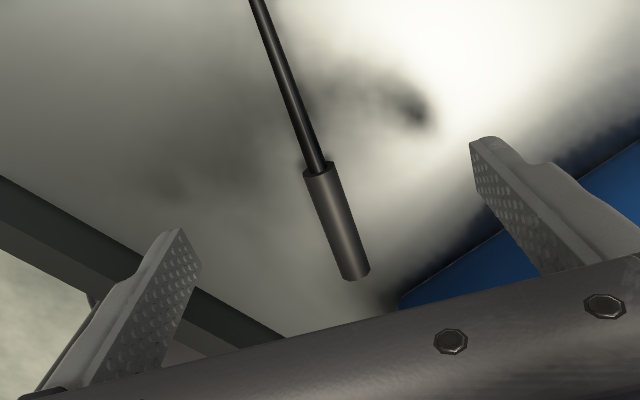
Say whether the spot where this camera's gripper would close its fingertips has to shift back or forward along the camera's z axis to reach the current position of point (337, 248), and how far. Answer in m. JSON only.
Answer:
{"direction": "forward", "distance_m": 0.042}

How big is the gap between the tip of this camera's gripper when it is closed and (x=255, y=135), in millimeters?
55

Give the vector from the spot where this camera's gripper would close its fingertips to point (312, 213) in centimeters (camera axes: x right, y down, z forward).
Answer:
(-0.6, 0.3, 5.0)

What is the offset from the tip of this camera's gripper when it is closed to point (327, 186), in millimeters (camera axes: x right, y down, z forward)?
(1, -9, 26)

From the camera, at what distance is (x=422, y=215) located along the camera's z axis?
0.678 ft

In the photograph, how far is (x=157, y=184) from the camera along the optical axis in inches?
7.82

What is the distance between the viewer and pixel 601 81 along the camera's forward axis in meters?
0.177

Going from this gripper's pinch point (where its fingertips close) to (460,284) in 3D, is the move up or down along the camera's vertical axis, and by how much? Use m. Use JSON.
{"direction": "down", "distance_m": 0.038}

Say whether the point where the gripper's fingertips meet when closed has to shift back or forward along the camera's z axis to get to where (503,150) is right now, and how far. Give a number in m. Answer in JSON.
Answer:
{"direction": "back", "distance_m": 0.027}

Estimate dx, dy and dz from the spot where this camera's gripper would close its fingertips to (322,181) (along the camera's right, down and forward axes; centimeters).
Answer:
(-0.1, -1.1, 2.5)

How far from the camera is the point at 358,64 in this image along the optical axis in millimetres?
174

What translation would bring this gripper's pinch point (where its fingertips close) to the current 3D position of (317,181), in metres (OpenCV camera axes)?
(-0.003, -0.011, 0.025)

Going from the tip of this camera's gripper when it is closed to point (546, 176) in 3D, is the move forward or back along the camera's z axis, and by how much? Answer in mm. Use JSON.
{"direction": "back", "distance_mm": 48}

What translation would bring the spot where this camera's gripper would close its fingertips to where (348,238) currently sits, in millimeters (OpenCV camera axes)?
(12, 15, 39)

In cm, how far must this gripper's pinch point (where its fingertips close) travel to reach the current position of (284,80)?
5.5

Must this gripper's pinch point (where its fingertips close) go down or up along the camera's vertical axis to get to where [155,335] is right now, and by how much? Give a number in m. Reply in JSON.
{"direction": "down", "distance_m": 0.038}

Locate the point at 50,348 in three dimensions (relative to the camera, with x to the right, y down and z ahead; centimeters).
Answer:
(-93.9, 51.7, 143.5)

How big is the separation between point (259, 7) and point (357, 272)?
12.5 cm
